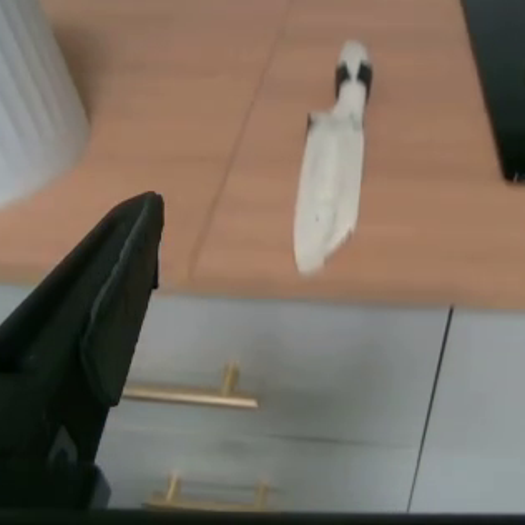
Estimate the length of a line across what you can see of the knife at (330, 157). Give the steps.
True size ≈ 4.1 cm
Edge pixels: (305, 155), (363, 161)
Size in pixels = √((363 − 305)² + (161 − 155)²) = 58 px
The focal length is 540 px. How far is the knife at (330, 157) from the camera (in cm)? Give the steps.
Distance = focal length × true size ÷ size in pixels = 540 × 4.1 ÷ 58 = 38.2 cm
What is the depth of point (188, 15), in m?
0.588
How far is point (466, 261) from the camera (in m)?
0.327
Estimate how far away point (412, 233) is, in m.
0.342
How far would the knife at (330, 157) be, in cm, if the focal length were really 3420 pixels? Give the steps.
Distance = focal length × true size ÷ size in pixels = 3420 × 4.1 ÷ 58 = 241.8 cm
